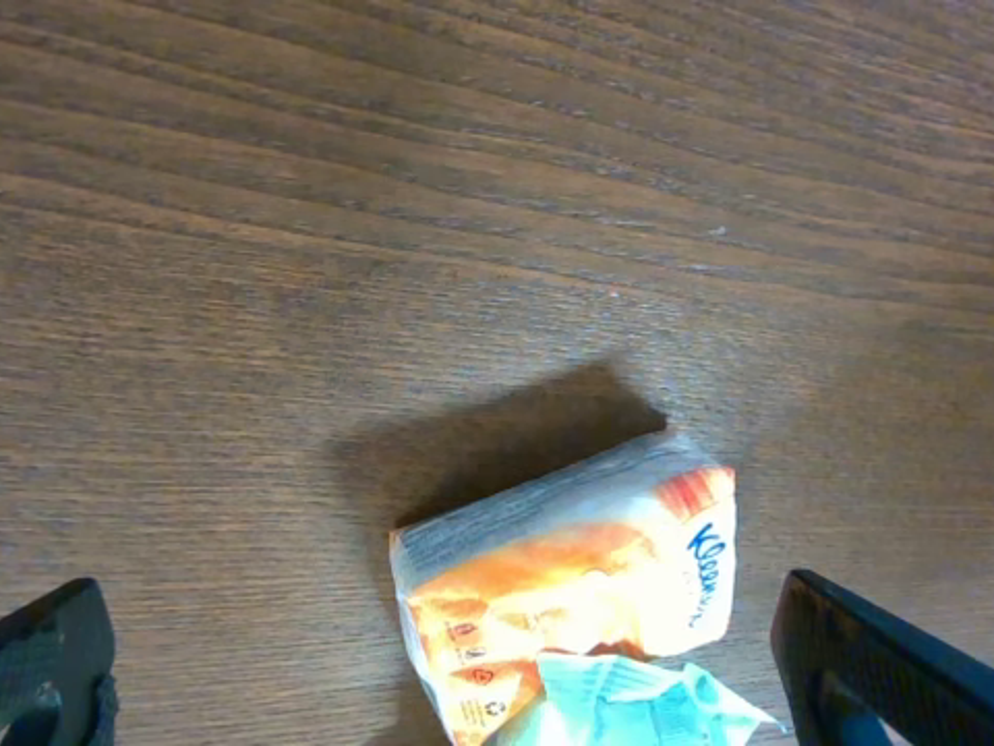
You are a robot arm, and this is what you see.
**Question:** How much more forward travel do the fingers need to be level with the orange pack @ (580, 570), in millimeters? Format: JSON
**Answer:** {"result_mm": 36}

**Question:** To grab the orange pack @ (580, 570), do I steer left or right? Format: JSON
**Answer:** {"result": "right"}

